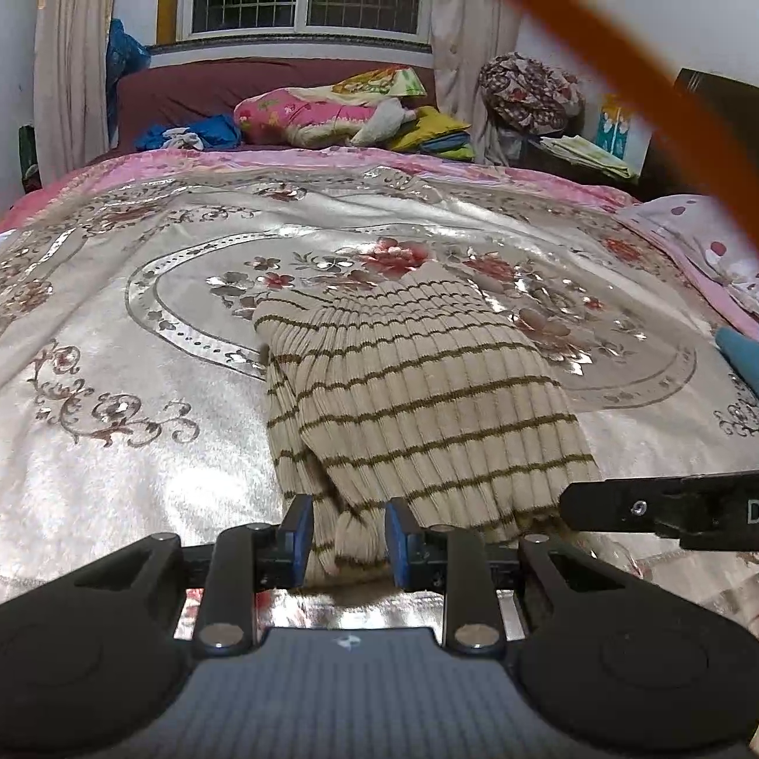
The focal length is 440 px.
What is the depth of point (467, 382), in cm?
25.0
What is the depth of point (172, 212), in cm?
57.9
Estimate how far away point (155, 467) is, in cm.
24.7
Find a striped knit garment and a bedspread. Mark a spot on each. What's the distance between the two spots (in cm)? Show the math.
Striped knit garment: at (421, 397), depth ≈ 24.8 cm
Bedspread: at (100, 327), depth ≈ 35.5 cm
Gap across the image ≈ 28.1 cm
Depth gap = 35.5 - 24.8 = 10.7 cm
Distance = √(gap across the image² + depth gap²) = √(28.1² + 10.7²) = 30.1 cm
